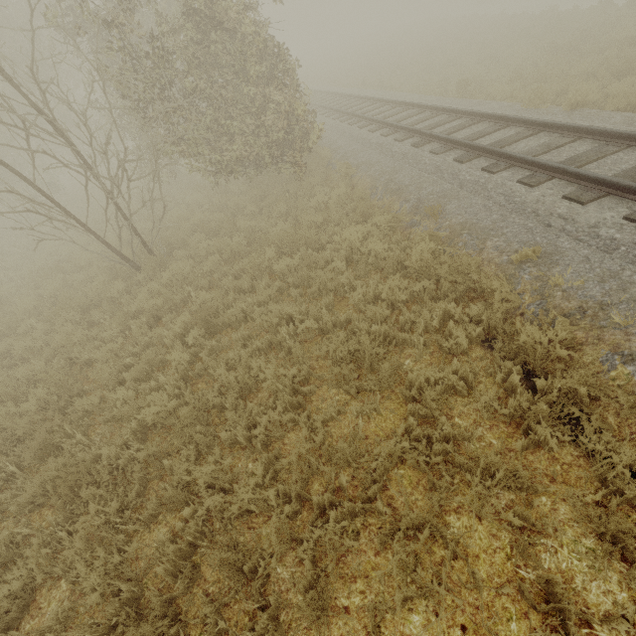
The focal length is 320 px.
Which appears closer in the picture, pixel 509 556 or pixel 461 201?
pixel 509 556

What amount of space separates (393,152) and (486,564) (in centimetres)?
953

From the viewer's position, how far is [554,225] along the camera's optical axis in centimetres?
500

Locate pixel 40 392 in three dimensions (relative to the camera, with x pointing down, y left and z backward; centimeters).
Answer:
(131, 493, -564)

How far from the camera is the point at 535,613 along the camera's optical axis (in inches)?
100.0

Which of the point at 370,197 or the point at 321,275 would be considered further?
the point at 370,197

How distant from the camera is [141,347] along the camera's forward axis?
6438 mm

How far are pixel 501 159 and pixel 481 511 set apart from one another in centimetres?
675

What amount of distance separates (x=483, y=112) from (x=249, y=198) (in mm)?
7121

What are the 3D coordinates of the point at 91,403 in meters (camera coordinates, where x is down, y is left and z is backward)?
(1.52, 4.01, -5.64)

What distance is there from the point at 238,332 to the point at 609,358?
16.7 feet

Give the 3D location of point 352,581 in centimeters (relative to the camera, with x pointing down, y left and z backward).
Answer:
(248, -32, -299)

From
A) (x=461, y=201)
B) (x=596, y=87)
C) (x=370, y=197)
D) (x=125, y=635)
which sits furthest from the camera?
(x=596, y=87)

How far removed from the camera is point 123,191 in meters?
16.5

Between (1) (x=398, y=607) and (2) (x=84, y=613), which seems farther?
(2) (x=84, y=613)

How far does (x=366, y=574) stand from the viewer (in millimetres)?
3002

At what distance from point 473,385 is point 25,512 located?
20.6 ft

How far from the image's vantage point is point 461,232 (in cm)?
571

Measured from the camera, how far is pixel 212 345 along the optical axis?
19.0ft

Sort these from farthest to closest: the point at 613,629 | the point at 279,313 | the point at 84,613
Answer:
the point at 279,313 > the point at 84,613 > the point at 613,629

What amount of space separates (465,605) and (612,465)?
180 cm

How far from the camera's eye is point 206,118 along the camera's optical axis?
8094 millimetres

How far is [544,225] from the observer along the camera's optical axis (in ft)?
16.8
